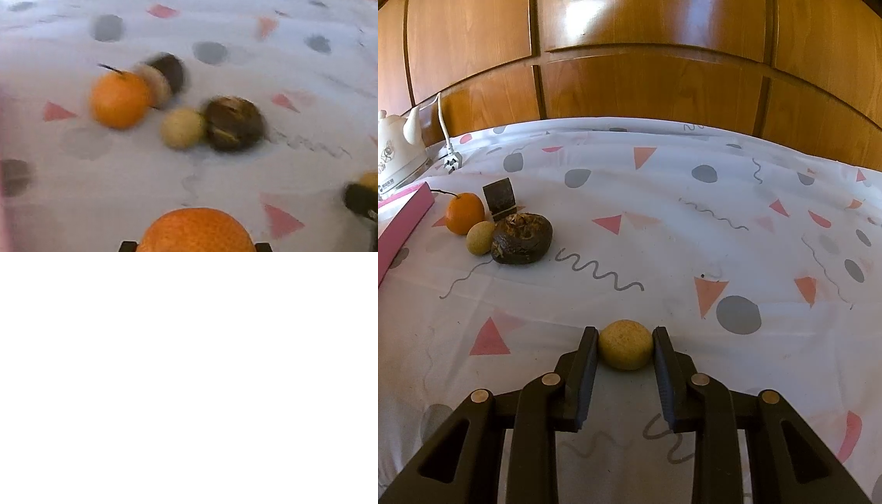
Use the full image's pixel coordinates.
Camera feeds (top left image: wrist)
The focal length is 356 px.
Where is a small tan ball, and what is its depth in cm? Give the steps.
Pixel: (183, 128)
Edge pixels: (159, 129), (205, 129)
Apparent size = 205 - 159 = 46 px
True size ≈ 3.0 cm
Depth = focal length × true size / apparent size = 356 × 3.0 / 46 = 23.2 cm
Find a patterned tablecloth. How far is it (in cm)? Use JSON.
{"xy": [313, 79], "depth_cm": 32.8}
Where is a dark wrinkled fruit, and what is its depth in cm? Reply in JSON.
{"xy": [233, 123], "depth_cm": 23.3}
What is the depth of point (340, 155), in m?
0.26
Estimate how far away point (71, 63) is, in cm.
28.2
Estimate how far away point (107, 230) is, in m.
0.18
